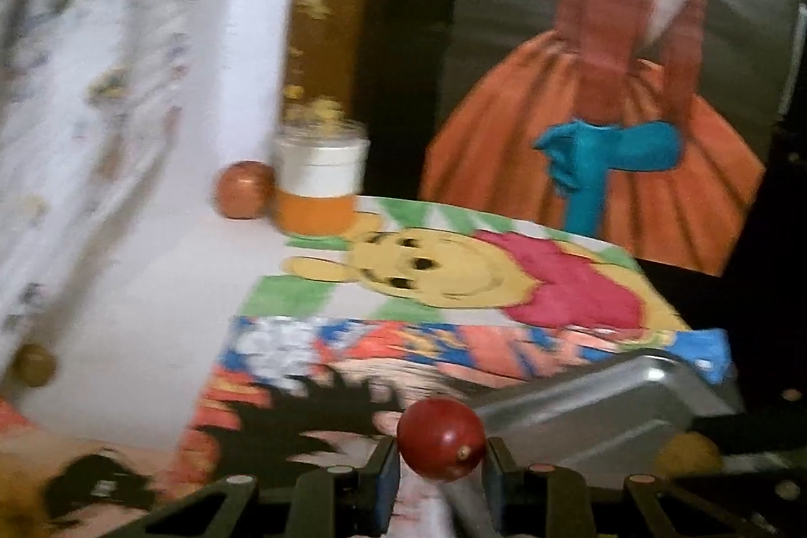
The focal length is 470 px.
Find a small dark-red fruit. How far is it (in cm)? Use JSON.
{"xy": [442, 447], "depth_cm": 14.4}
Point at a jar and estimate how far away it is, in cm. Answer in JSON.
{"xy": [321, 181], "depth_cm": 38.7}
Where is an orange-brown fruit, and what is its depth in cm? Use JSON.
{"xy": [244, 190], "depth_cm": 41.2}
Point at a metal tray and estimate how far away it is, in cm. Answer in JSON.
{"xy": [598, 411], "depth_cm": 27.4}
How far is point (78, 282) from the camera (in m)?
0.255
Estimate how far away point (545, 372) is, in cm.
29.6
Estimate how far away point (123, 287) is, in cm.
30.2
